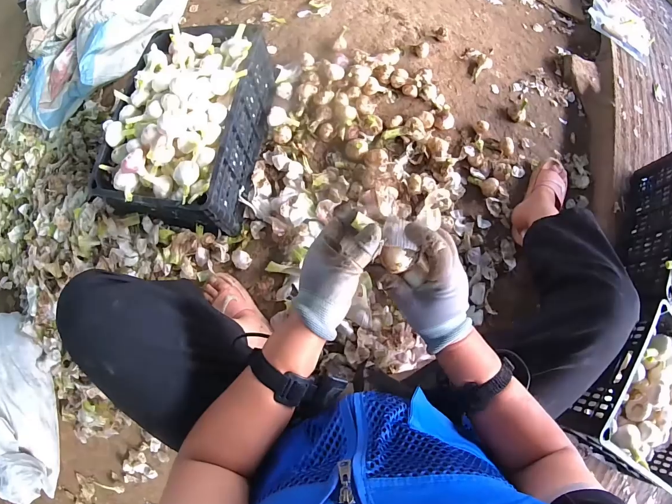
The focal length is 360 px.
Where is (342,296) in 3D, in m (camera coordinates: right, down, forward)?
(0.006, 0.044, 0.353)

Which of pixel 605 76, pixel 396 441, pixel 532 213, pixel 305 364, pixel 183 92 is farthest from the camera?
pixel 605 76

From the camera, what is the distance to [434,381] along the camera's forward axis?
400 millimetres

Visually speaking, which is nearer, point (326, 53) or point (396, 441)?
point (396, 441)

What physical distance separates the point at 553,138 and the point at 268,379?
98.6 cm

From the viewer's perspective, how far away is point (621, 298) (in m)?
0.365

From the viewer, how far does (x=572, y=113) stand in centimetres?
88.9

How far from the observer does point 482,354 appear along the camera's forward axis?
36.0cm

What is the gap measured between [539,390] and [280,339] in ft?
1.119

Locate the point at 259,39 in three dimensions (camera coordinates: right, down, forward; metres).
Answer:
(-0.172, -0.455, 0.652)

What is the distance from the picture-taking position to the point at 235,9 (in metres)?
0.937

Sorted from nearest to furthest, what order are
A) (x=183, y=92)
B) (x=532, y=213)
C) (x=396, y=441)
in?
(x=396, y=441)
(x=183, y=92)
(x=532, y=213)

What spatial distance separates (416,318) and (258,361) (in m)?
0.172

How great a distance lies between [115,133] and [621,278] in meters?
0.916

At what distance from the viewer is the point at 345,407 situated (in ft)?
1.053

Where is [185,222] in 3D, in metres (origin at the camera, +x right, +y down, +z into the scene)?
(-0.337, -0.063, 0.740)

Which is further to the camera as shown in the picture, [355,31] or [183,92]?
[355,31]

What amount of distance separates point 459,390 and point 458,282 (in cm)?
12.5

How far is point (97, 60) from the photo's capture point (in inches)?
28.81

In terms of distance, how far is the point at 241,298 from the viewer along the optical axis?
0.751 m

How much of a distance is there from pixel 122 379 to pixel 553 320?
0.556 m

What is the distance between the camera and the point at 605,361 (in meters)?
0.375

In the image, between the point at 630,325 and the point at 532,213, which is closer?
the point at 630,325
